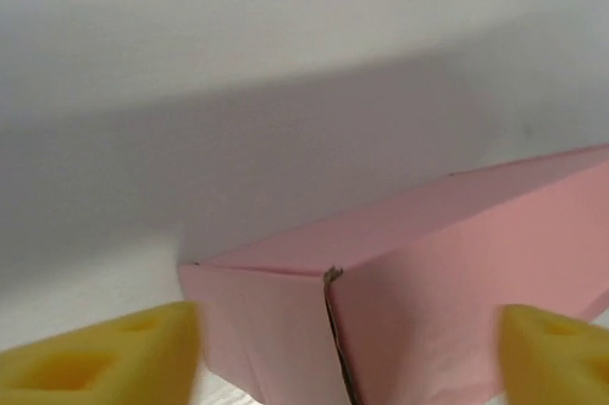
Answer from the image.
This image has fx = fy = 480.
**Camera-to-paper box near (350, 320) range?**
9.1 cm

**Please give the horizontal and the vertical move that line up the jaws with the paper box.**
0.0 cm right / 0.3 cm up

